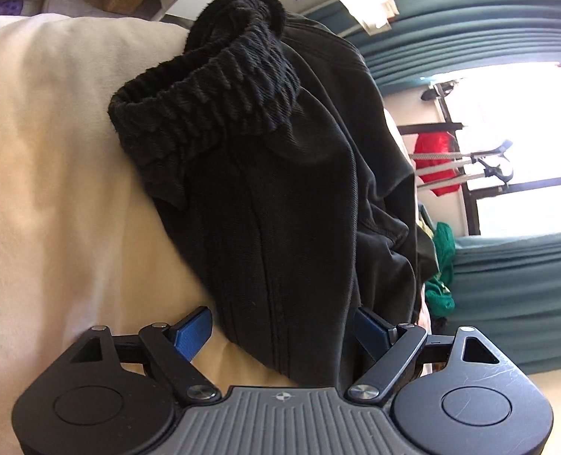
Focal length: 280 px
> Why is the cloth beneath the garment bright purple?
It isn't purple; it's pale beige.
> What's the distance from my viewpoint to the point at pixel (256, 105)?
Approx. 118 mm
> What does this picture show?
A dark garment with a gathered elastic edge lies on pale fabric in front of a gripper, with a bright window behind.
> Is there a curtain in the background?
Yes, there are blue-grey curtains in the background.
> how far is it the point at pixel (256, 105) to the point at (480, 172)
Approx. 1356 mm
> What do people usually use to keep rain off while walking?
An umbrella.
